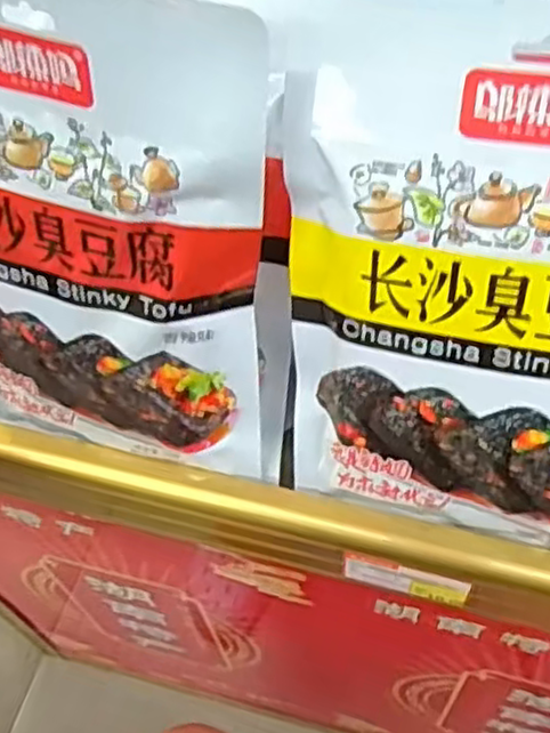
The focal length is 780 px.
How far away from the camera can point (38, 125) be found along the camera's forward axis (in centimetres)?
31.4

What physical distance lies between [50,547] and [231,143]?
0.730 m

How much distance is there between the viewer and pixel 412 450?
36.7cm

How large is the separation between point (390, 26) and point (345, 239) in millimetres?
92

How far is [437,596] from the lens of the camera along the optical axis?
429mm

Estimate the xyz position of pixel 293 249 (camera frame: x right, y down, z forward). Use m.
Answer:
(0.008, -0.051, 0.336)

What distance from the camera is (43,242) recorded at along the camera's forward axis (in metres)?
0.346

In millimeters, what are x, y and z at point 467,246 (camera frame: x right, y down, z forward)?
(74, -46, 296)

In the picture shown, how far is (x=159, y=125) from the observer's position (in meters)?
0.295

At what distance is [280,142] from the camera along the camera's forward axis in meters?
0.307

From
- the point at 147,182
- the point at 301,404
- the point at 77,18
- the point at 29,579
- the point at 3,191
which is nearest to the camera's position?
the point at 77,18

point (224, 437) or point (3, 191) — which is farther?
point (224, 437)

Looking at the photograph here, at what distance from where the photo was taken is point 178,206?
312mm

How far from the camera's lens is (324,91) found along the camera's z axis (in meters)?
0.307

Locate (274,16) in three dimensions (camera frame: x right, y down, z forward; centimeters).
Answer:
(0.0, -14.7, 32.6)

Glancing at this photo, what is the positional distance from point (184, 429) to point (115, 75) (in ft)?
0.608

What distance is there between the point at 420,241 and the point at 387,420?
0.310 ft

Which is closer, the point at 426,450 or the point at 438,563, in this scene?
the point at 426,450

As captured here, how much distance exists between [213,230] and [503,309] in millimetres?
122

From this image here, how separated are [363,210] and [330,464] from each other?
15.2 cm

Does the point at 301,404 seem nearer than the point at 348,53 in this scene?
No

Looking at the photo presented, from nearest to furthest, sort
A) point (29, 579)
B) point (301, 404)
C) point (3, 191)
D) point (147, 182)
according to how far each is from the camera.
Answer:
point (147, 182)
point (3, 191)
point (301, 404)
point (29, 579)

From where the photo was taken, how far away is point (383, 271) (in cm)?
31.4
